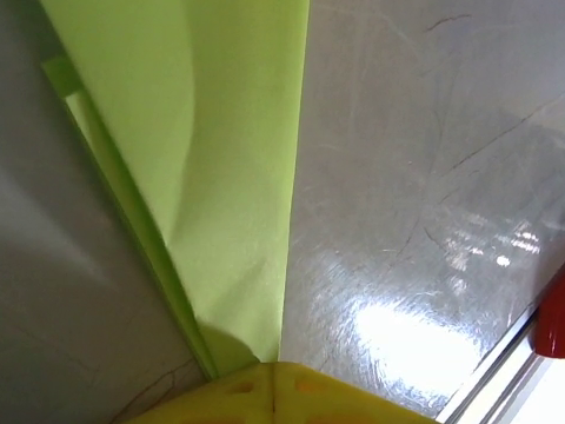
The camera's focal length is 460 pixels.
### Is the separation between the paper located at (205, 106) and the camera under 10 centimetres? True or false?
true

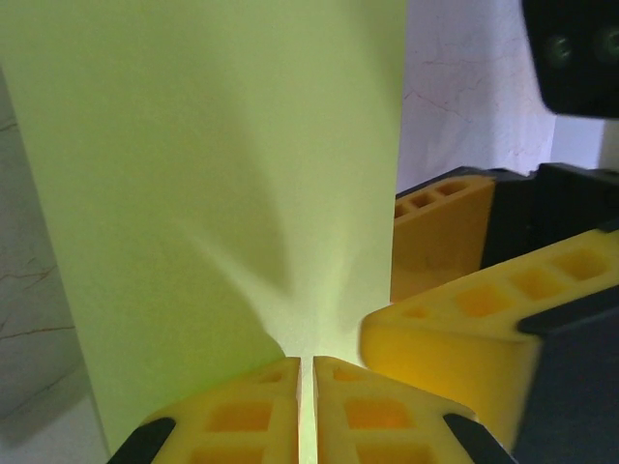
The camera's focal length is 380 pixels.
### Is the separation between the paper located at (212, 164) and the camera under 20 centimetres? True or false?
true

